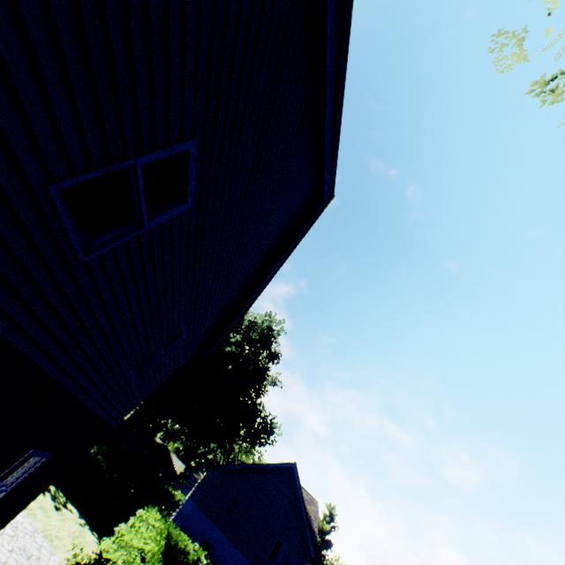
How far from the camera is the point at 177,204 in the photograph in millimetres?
3920

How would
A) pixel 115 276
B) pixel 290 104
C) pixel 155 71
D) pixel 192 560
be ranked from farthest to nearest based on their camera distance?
pixel 192 560, pixel 290 104, pixel 115 276, pixel 155 71

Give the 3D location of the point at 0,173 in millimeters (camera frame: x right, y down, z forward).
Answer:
(-1992, -770, 1995)

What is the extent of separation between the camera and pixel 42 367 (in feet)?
12.4

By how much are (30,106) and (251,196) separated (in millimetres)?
3634

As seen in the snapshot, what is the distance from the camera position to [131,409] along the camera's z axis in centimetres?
823

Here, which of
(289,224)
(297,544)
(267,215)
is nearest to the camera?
(267,215)

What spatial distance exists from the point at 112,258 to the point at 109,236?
310 mm

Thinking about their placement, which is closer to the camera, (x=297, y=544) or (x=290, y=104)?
(x=290, y=104)

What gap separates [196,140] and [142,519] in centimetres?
1294

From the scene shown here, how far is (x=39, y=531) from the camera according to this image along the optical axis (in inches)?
387

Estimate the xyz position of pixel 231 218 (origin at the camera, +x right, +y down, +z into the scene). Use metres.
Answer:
(-0.95, -1.20, 5.29)

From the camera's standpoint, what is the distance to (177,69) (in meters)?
2.52

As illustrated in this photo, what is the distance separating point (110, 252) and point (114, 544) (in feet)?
24.8

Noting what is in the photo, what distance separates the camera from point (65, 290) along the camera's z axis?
3.21m

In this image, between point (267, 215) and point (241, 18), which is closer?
point (241, 18)

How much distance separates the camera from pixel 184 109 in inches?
113

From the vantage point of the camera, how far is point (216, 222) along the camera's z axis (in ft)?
16.2

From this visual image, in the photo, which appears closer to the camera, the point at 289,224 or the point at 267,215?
the point at 267,215

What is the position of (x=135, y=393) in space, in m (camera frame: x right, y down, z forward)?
(-3.95, 2.98, 7.59)

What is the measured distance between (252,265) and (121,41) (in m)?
6.46

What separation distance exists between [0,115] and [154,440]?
7407 cm

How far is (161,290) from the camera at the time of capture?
4949 mm
